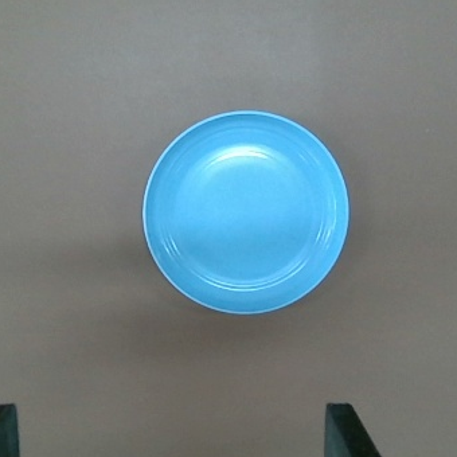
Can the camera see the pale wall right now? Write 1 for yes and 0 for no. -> 0
